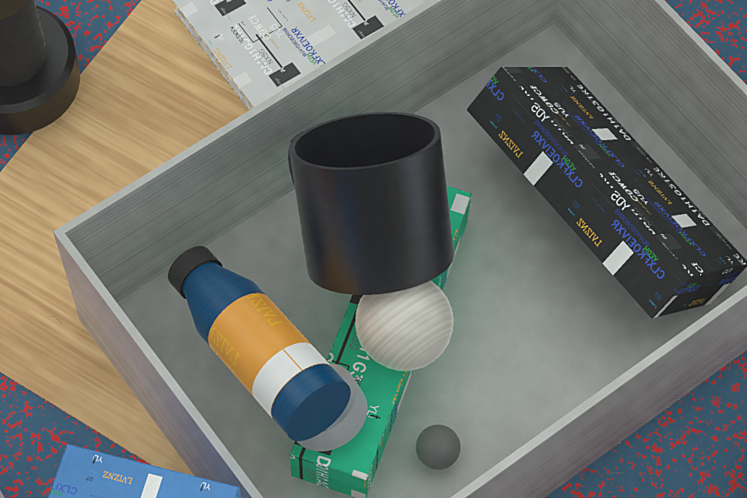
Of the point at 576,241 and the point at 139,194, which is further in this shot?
the point at 576,241

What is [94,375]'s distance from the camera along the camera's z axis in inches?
43.89

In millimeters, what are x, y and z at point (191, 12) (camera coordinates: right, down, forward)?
(-122, -157, 1218)

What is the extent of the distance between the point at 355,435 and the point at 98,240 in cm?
18.6

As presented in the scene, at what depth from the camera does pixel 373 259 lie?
1021 mm

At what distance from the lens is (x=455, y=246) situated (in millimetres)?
1134

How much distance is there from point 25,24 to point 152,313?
194 mm

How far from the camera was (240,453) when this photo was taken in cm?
109.1

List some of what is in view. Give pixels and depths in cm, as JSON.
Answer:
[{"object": "box", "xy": [607, 188], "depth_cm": 108.3}, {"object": "bottle", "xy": [260, 345], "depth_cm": 101.2}]

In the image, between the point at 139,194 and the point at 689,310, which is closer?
the point at 139,194

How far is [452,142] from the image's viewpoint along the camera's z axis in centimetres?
118.9

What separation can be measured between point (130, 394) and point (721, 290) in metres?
0.369

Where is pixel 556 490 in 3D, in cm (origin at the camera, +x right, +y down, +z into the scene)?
(10.9, 14.4, 108.9)

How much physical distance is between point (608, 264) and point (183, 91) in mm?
312

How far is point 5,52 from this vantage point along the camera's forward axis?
1.132 metres

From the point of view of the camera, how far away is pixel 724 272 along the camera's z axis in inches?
43.25

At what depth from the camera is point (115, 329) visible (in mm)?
1030

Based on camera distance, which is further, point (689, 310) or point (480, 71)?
point (480, 71)
